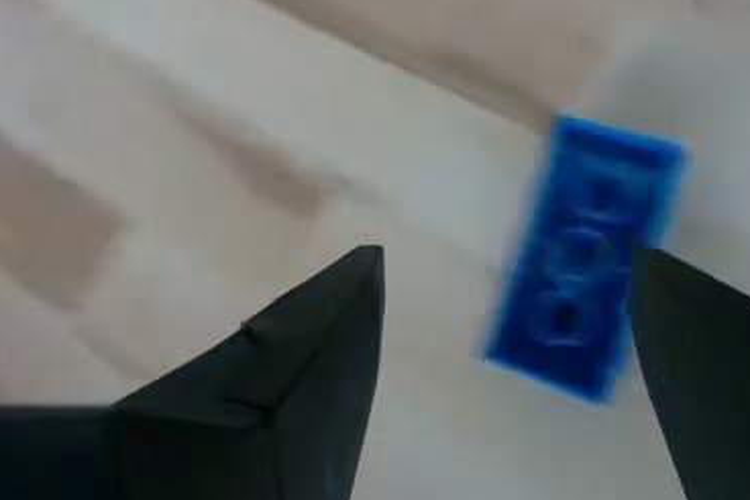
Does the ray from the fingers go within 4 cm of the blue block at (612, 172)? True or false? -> True.
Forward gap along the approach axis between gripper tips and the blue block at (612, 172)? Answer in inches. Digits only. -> 2.1
